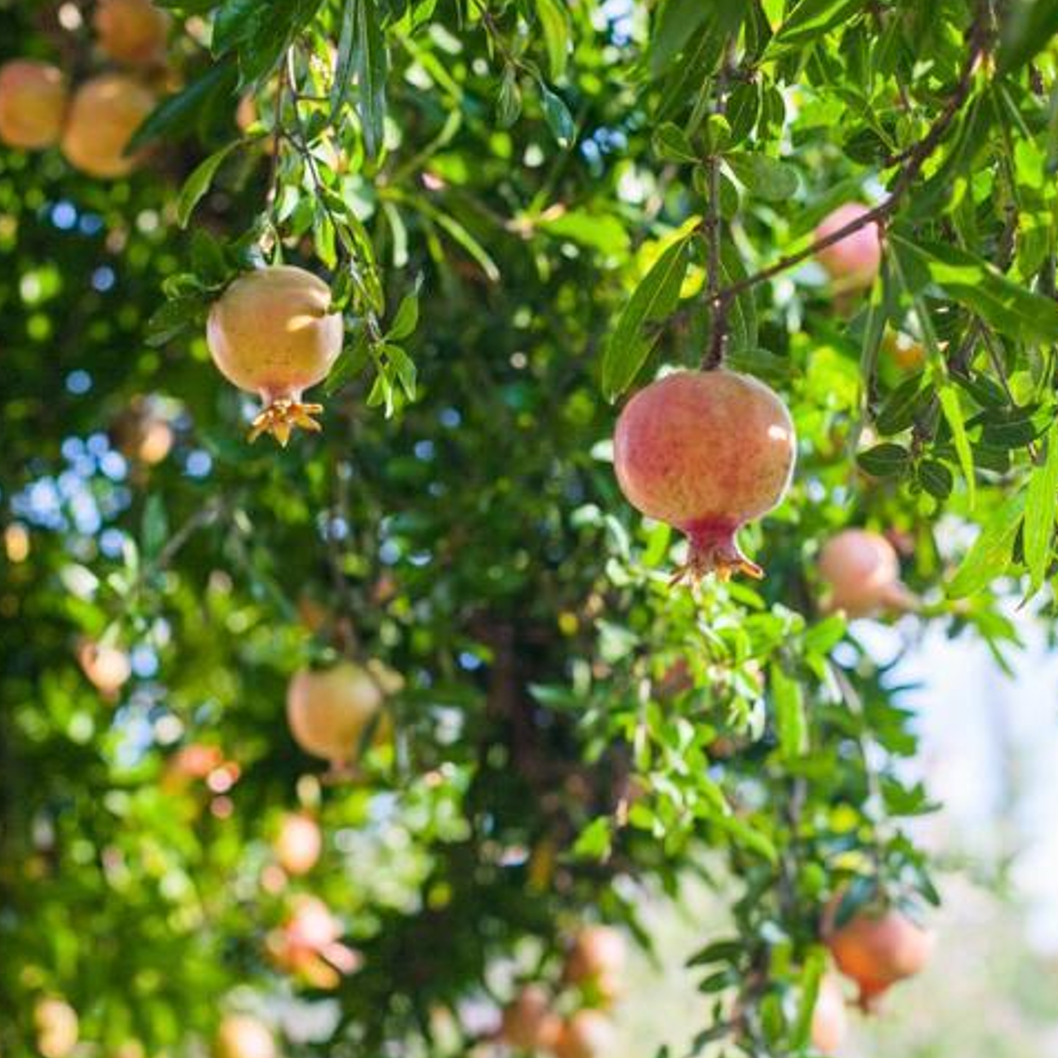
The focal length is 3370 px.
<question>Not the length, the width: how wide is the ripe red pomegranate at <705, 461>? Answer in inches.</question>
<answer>3.1 inches</answer>
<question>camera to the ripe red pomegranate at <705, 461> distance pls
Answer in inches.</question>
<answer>57.0 inches</answer>
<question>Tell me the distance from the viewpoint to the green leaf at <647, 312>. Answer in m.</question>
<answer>1.535 metres</answer>
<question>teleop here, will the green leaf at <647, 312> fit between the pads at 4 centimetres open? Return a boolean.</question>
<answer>True</answer>
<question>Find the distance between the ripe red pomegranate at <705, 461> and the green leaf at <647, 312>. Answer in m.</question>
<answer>0.115 metres</answer>
